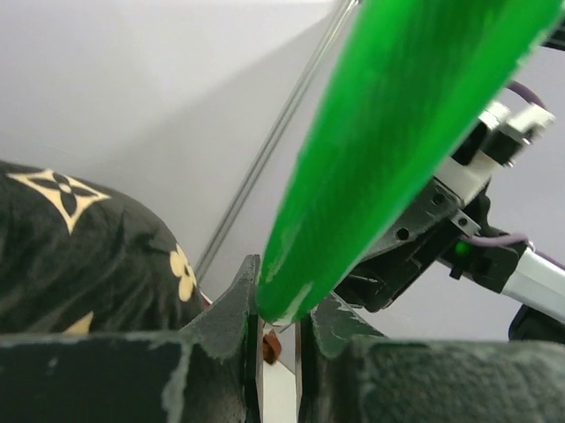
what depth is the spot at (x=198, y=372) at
3.3 centimetres, roughly.
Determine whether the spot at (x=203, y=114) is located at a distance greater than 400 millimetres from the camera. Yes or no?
Yes.
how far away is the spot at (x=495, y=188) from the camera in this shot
Approximately 79.7 centimetres.
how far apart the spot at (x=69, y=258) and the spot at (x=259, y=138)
Around 68.5 centimetres, point to point.
